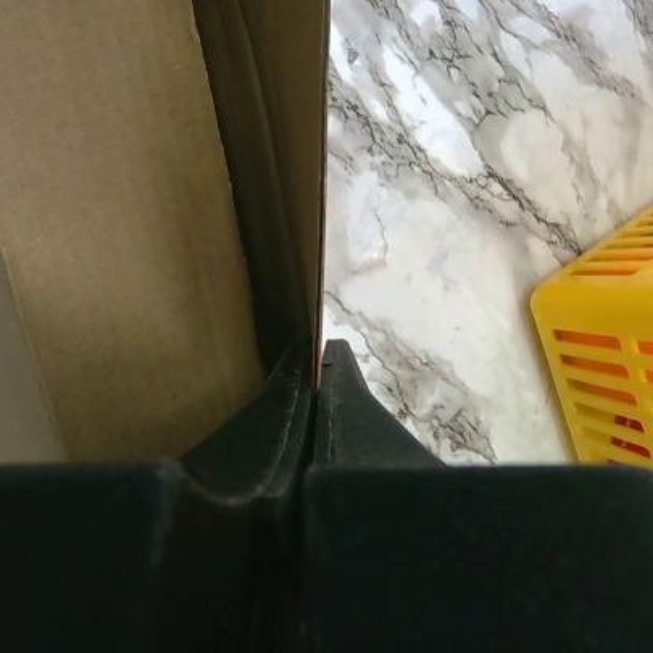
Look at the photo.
> If the image were cropped to keep only x >= width / 2, would the part of the plain brown cardboard paper box at (x=120, y=294) be cut out?
A. yes
B. no
A
> To get the plain brown cardboard paper box at (x=120, y=294) centred in the shot as soon as possible, should the camera turn right or left?
A. left
B. right
A
